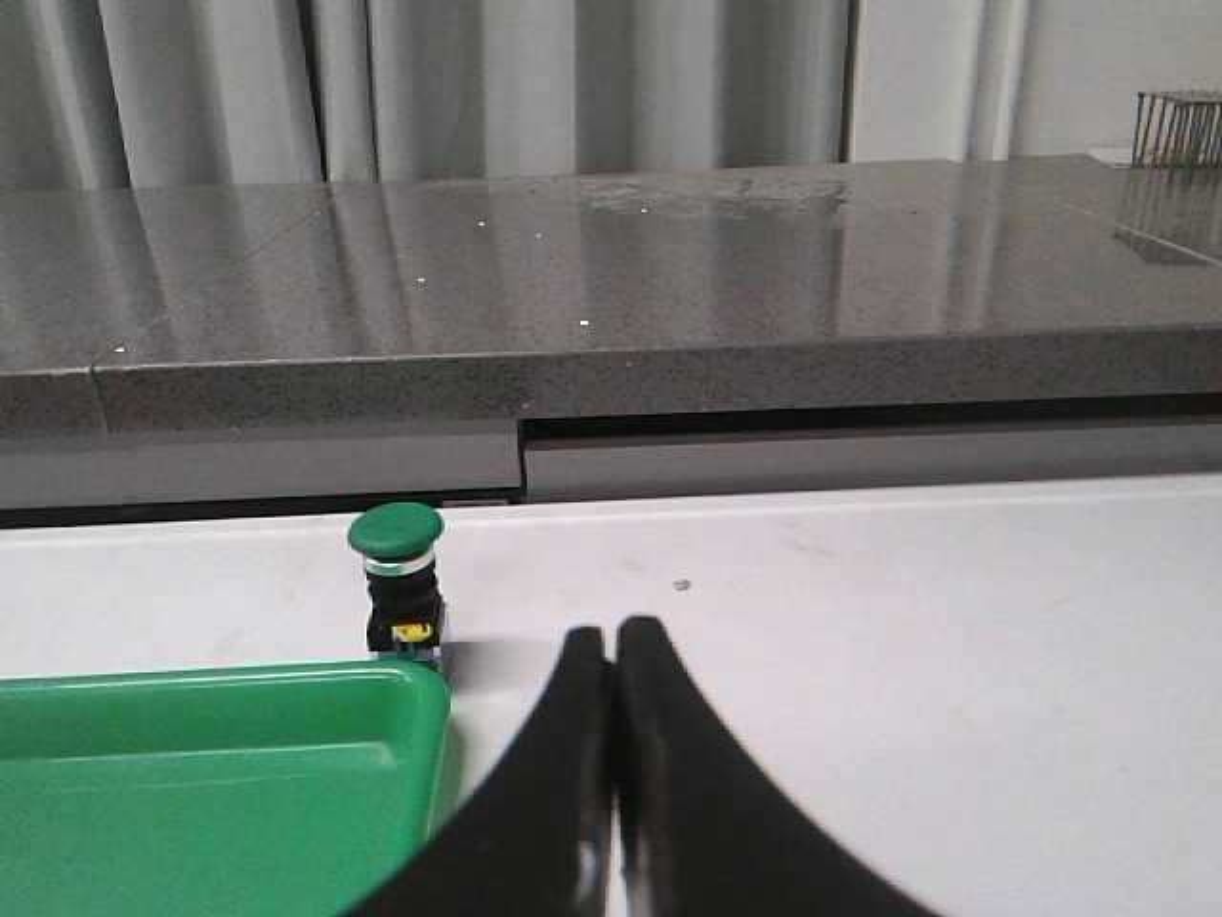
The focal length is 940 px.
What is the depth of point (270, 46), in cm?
102.6
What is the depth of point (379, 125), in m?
1.074
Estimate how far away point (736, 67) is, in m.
1.077
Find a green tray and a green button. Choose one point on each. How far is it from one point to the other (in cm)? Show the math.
Green tray: pixel (226, 791), depth ≈ 36.0 cm
Green button: pixel (396, 530), depth ≈ 38.4 cm
Offset across the image ≈ 11.3 cm
Depth offset = 38.4 - 36.0 = 2.4 cm
Distance = √(offset across the image² + depth offset²) = √(11.3² + 2.4²) = 11.6 cm
